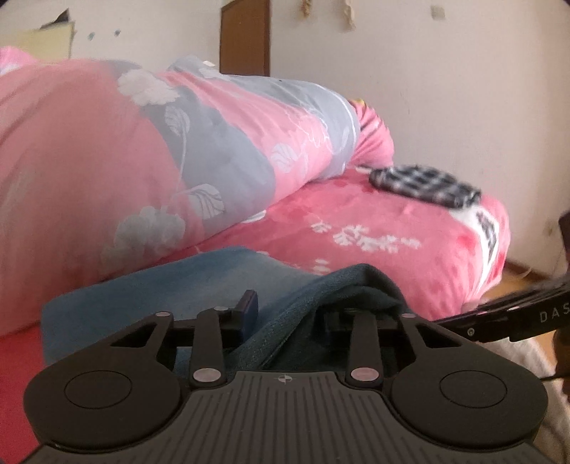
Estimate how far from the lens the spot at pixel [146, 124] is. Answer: 10.7 inches
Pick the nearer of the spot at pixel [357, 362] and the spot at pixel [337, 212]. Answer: the spot at pixel [357, 362]
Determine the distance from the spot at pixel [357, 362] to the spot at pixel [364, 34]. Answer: 65.2 inches
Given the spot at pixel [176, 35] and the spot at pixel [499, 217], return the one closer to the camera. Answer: the spot at pixel [499, 217]
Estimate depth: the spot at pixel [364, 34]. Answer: 45.2 inches
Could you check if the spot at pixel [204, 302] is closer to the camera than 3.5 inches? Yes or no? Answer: no
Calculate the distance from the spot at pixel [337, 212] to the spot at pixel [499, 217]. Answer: 17.5 inches
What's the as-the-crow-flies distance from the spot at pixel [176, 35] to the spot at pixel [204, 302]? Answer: 95.5 inches
